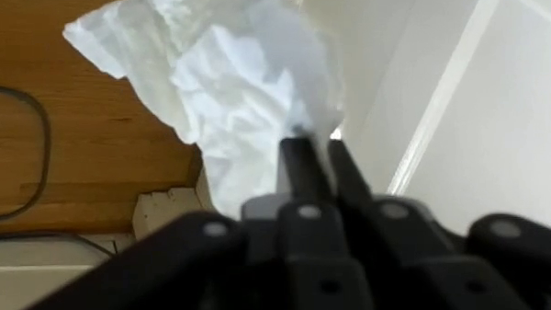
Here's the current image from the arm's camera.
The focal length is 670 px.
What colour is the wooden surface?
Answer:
The wooden surface is brown.
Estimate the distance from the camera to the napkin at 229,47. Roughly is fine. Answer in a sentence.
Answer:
The distance between the lens and the napkin at 229,47 is 17 cm.
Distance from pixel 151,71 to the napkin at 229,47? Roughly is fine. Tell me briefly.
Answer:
The napkin at 229,47 and pixel 151,71 are 3 cm apart.
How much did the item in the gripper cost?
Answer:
Can't tell from the photo.
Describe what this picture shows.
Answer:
A black gripper holds a crumpled white tissue or cloth above a brown wooden surface, with a pale panelled surface to the right and a thin cable on the left.
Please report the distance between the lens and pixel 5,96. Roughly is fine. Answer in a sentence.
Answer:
In this image, the depth of pixel 5,96 is roughly 117 cm.
